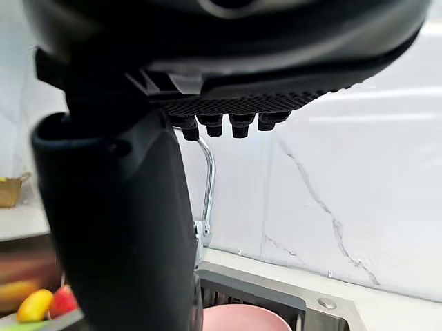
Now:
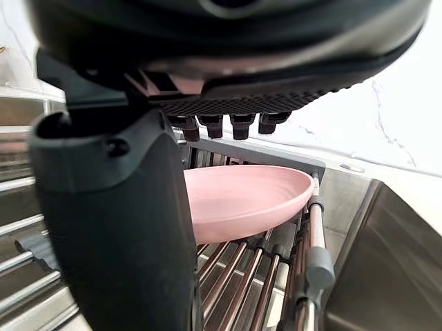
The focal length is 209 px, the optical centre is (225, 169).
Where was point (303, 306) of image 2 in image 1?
out of view
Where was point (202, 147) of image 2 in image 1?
[209, 289]
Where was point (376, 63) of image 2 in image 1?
on the gripper
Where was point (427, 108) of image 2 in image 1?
[375, 239]
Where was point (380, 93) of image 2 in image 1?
[338, 228]
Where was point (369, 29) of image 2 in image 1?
on the gripper
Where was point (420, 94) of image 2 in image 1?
[368, 229]
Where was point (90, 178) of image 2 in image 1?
on the gripper
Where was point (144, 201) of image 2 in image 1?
on the gripper
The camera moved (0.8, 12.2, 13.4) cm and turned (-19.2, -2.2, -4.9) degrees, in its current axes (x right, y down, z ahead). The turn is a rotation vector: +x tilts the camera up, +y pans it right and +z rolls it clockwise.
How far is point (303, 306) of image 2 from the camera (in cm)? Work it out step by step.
In image 1: out of view, so can't triangulate
Estimated depth ≈ 7.8 cm
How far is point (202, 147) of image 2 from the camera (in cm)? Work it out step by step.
In image 1: (209, 289)
Lens distortion: small
With the camera's turn undone = (209, 289) rotated by (19.2, 2.2, 4.9) degrees = (212, 207)
Disparity in y = 207 − 147 = 60 px
Pixels from centre = 207 − 169 = 38 px
Depth = (focal length × move down − pixels from centre × move ahead) ÷ disparity = (209 × 12.2 − 38 × 13.4) ÷ 60 = (2549.8 − 509.2) ÷ 60 = 2040.6 ÷ 60 = 34.0 cm
